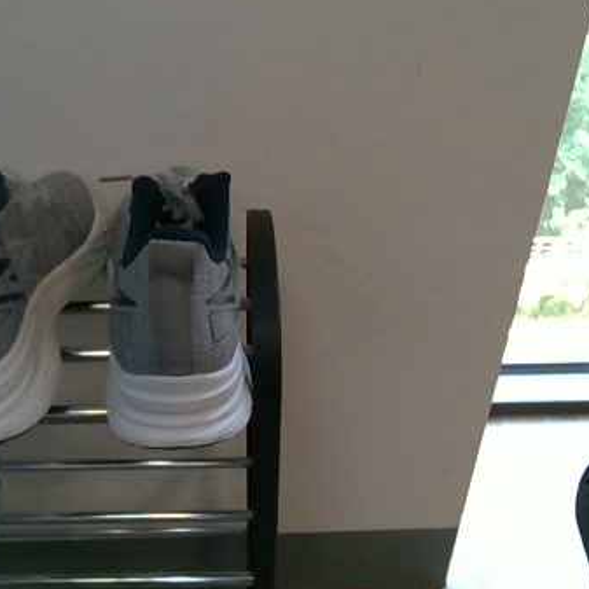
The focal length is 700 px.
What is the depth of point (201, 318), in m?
0.37
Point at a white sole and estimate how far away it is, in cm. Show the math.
Position in the image: (156, 411)
Opposite edges: (107, 405), (250, 396)
Span in the image = √((250 − 107)² + (405 − 396)²) = 143 px
True span ≈ 8.0 cm
Distance = focal length × true span ÷ span in the image = 700 × 8.0 ÷ 143 = 39.2 cm
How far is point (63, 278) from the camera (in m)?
0.42
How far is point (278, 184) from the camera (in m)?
0.58
